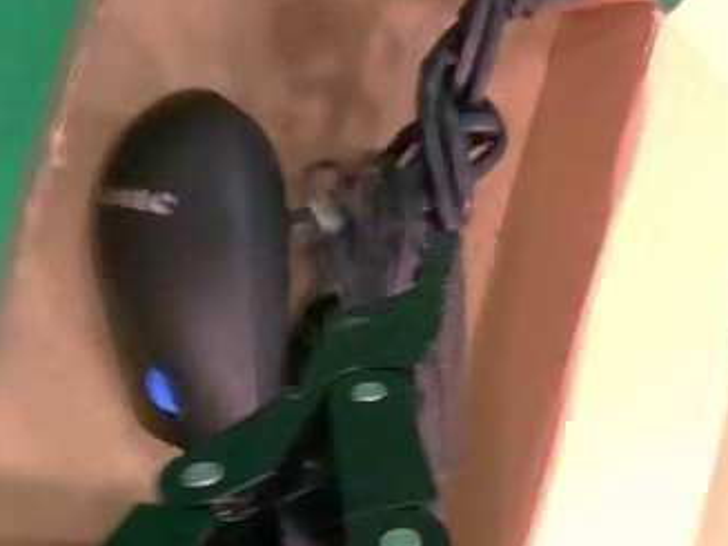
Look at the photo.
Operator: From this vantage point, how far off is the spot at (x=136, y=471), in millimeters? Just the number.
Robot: 330
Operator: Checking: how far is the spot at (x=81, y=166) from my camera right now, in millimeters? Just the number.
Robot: 310
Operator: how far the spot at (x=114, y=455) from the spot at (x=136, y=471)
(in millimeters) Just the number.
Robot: 9
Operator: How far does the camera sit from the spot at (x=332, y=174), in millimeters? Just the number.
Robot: 341
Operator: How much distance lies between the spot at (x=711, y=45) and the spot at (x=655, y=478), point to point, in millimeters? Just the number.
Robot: 207
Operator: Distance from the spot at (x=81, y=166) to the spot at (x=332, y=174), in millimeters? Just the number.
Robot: 79
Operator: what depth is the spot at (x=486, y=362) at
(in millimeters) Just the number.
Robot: 378
